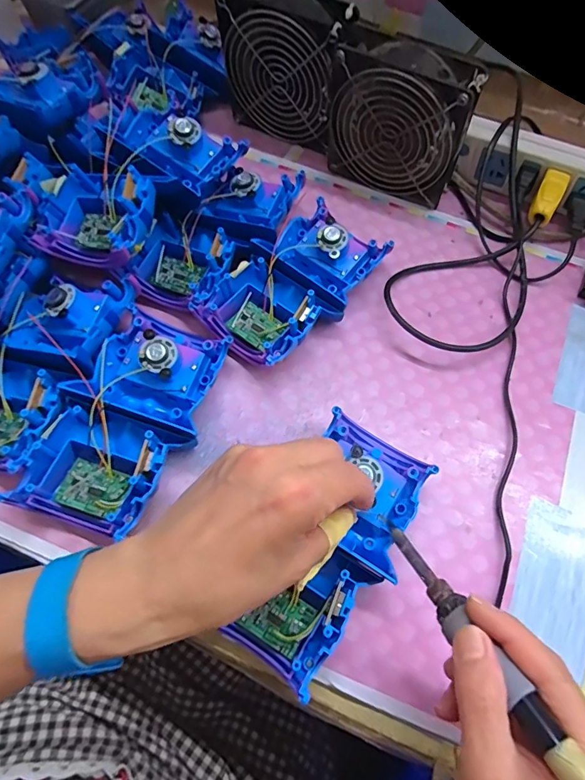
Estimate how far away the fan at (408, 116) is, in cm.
42.3
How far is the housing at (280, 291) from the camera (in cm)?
38.7
